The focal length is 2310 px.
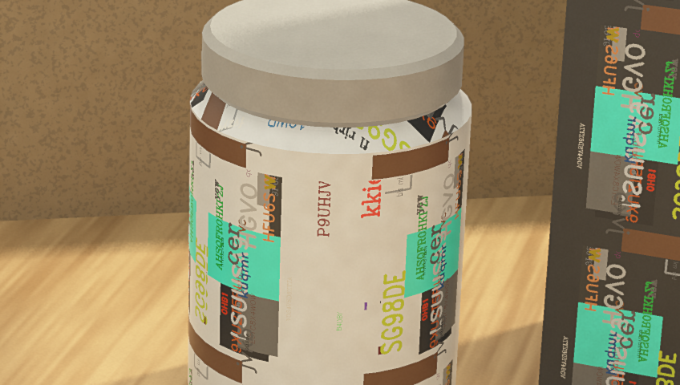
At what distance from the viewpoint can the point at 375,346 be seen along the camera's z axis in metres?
0.582

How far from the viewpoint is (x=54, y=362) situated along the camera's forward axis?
2.105 ft

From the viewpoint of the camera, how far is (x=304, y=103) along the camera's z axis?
0.558m

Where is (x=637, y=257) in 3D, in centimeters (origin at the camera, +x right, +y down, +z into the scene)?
(7.7, 1.7, 60.2)

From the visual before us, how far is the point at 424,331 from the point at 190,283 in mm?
63

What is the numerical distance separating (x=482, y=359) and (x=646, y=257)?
7.2cm

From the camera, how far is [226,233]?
0.579 meters

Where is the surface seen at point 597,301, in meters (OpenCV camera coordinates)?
(0.068, 0.029, 0.610)

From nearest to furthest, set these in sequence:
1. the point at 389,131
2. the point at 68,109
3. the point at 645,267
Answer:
1. the point at 389,131
2. the point at 645,267
3. the point at 68,109

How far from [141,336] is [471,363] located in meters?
0.094

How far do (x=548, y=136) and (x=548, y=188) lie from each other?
19 millimetres

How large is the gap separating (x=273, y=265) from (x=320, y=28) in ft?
0.202

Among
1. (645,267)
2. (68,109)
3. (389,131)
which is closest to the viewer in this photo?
(389,131)

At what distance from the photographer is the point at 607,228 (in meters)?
0.601

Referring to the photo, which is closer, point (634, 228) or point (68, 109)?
point (634, 228)

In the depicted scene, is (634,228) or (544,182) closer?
(634,228)

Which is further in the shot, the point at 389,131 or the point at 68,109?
the point at 68,109

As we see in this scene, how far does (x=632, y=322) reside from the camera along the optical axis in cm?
60.9

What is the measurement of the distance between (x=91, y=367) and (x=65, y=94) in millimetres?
113

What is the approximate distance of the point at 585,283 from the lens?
60.9 centimetres

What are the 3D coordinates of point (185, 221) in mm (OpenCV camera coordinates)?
(-49, 9, 735)

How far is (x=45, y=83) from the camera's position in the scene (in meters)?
0.716

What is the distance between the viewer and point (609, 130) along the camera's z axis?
59.1 cm
